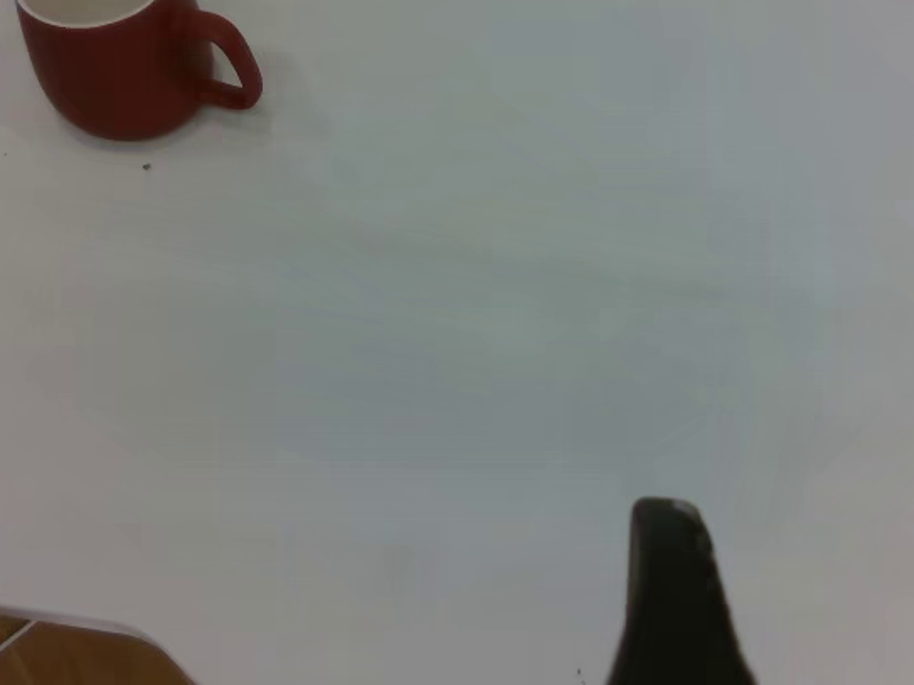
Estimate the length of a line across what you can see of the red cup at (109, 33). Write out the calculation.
Real size ~ 8.8 cm
Edges: (31, 57), (197, 7)
Size in the image = sqrt((197 - 31)**2 + (57 - 7)**2) = 173 px
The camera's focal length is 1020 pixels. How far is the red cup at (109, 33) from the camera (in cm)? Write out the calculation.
Distance = focal length * real size / size in the image = 1020 * 8.8 / 173 = 51.9 cm
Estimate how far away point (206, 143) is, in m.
0.59
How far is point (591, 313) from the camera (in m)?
0.53
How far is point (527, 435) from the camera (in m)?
0.50
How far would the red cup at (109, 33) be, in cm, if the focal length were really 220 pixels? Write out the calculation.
Distance = focal length * real size / size in the image = 220 * 8.8 / 173 = 11.2 cm
